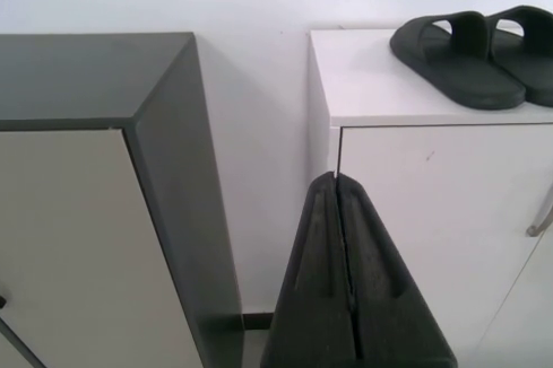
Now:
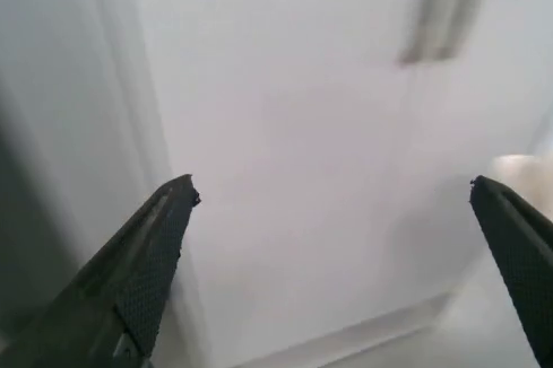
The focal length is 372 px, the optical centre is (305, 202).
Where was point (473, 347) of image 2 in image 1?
out of view
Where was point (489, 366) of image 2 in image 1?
out of view
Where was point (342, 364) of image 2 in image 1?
out of view
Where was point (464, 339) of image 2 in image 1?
out of view
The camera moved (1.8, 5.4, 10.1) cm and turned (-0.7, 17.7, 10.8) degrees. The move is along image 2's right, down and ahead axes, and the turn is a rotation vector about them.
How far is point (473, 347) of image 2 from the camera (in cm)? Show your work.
Same point in image 1: out of view, so can't triangulate
Estimated depth ~ 79.9 cm
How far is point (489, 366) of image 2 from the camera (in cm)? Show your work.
Same point in image 1: out of view, so can't triangulate
Estimated depth ~ 77.2 cm
